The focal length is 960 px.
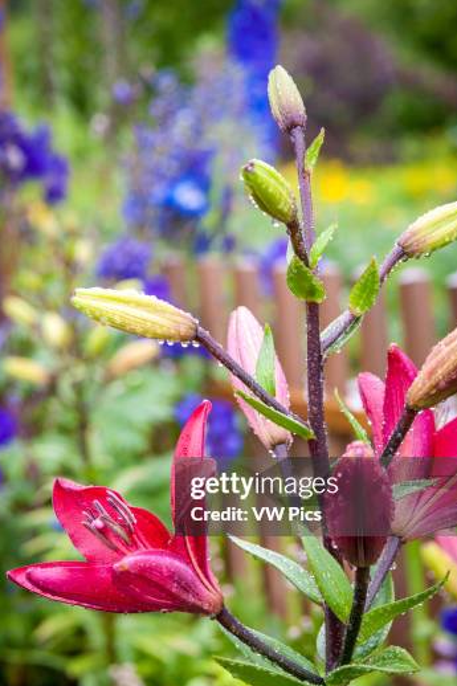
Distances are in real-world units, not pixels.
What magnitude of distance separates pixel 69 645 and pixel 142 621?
197mm

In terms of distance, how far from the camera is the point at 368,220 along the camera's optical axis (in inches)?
227

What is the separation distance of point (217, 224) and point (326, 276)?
2.87ft

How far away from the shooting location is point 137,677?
143 cm

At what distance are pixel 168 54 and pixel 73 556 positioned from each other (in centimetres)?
1097

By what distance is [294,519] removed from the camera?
0.43 metres

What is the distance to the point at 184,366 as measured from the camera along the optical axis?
91.1 inches

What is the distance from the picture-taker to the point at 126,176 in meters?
2.72

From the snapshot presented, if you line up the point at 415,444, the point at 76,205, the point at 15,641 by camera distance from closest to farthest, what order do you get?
the point at 415,444, the point at 15,641, the point at 76,205

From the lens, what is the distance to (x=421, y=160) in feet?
29.8

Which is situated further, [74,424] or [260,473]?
[74,424]

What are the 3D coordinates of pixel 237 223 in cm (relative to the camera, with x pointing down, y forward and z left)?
(-52, 416, -4)

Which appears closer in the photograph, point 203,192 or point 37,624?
point 37,624

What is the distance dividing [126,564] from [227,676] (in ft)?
3.25

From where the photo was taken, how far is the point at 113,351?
6.50 feet

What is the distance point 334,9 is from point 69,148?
5.42 m

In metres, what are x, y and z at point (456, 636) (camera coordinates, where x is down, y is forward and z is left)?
(0.33, 1.06, -0.25)

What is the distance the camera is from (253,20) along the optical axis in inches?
149

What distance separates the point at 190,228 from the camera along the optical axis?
8.08ft

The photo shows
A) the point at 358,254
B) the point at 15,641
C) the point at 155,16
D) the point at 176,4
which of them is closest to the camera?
the point at 15,641

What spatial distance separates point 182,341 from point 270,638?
16cm

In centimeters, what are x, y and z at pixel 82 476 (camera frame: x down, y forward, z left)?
(20, 143, 22)

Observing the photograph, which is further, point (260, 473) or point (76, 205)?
point (76, 205)
